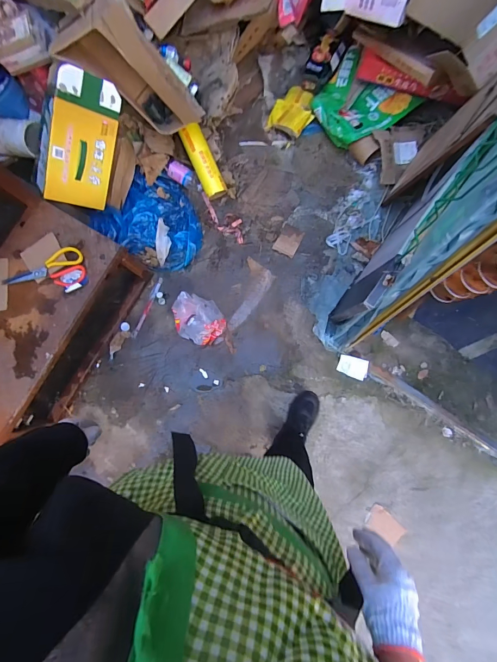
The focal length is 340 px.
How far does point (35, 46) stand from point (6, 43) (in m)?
0.079

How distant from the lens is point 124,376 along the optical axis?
135.0 cm

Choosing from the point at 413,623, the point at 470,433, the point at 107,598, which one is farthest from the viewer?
the point at 470,433

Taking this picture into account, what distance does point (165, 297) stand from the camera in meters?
1.364

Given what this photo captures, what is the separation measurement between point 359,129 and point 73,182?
104.9 centimetres

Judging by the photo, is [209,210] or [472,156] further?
[209,210]

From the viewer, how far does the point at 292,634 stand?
0.679 feet

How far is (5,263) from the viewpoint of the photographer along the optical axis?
1.057 metres

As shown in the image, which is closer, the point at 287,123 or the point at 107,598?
the point at 107,598

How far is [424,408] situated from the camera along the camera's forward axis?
1291 millimetres

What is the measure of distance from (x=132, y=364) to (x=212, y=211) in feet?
2.309

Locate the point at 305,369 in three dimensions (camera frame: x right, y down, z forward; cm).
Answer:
(22.3, 15.0, 133.3)

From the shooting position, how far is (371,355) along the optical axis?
1321mm

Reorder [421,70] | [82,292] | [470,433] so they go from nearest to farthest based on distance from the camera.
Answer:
[82,292] < [421,70] < [470,433]

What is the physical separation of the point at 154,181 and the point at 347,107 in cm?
83.0

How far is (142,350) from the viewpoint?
1360 mm

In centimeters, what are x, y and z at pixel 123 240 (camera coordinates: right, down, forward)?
(-48.3, -34.9, 131.0)

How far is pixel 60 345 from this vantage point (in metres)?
1.039

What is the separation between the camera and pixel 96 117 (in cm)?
100.7

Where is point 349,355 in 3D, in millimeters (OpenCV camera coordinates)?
(386, 92, 1294)

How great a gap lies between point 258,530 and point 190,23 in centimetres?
158.0

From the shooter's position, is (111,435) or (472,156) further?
(111,435)

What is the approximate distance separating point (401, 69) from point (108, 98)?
1.019 m
